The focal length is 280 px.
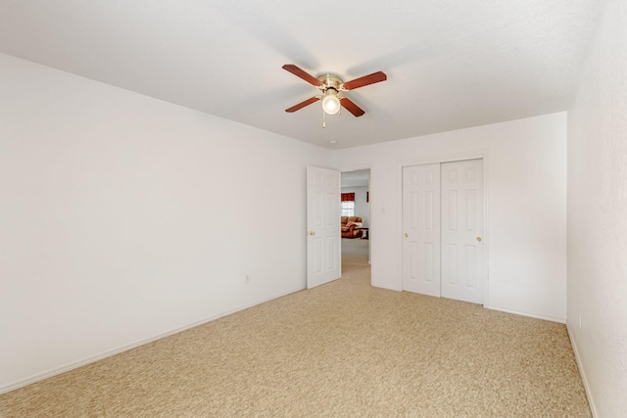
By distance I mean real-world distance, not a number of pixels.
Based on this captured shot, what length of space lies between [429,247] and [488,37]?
3022 mm

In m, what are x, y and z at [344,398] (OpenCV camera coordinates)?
(0.21, 1.32, 1.93)

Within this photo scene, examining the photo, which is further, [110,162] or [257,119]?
[257,119]

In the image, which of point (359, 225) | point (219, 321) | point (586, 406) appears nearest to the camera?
point (586, 406)

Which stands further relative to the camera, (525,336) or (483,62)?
(525,336)

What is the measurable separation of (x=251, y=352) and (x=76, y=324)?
4.83 feet

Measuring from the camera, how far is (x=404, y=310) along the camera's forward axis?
3541 mm

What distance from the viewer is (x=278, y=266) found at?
412 centimetres

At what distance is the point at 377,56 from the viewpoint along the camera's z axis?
78.9 inches

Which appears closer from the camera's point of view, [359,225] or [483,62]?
[483,62]

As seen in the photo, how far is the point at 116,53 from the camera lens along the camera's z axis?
201cm

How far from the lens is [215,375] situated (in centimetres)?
221

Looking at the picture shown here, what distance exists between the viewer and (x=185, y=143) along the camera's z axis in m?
3.08

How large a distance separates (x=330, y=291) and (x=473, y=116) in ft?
10.2

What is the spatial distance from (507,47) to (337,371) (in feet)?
8.83

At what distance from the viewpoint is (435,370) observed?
2244 mm

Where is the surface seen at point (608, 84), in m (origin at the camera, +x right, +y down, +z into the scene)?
(1.54, -0.65, 1.44)

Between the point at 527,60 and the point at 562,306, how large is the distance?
9.02ft

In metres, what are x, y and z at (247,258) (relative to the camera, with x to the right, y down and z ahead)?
(-0.88, 0.67, 3.71)

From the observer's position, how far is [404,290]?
440cm

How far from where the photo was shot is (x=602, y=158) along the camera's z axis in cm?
158

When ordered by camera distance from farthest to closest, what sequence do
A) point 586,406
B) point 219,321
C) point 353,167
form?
point 353,167
point 219,321
point 586,406

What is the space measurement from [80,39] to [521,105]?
390 cm
